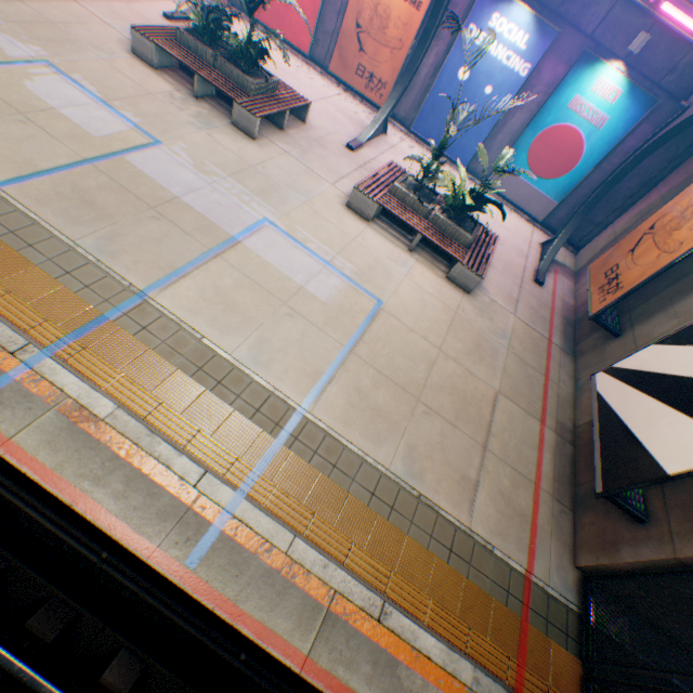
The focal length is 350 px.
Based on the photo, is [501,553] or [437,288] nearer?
[501,553]

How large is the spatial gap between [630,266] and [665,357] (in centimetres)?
353

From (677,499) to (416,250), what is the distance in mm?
6957

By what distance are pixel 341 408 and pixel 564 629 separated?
4.53 meters

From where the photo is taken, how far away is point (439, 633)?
4355 mm

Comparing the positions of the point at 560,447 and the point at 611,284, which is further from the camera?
the point at 611,284

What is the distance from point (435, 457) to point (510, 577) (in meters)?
1.95

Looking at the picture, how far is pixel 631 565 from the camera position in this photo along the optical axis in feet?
16.5

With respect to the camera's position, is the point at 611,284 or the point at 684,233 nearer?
the point at 684,233

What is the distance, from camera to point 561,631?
4996 millimetres

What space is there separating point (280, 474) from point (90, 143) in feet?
23.8

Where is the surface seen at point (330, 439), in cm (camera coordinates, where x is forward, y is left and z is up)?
(526, 24, -140)

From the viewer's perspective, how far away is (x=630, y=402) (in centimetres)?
557

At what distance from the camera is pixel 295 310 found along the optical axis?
6.37 metres

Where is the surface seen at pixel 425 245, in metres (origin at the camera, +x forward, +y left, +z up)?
(9.51, -2.15, 2.78)

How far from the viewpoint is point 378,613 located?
13.9ft

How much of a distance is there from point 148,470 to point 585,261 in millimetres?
14435

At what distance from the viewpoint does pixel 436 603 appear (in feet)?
14.9

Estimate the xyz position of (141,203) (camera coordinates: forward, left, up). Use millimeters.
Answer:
(6352, 3761, 2630)

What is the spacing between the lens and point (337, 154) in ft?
34.3

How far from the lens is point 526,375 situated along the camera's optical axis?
804cm

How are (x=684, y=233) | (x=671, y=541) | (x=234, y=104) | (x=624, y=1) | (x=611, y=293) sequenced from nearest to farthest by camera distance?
(x=671, y=541) → (x=684, y=233) → (x=611, y=293) → (x=234, y=104) → (x=624, y=1)

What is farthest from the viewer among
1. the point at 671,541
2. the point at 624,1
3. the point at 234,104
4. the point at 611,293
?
the point at 624,1
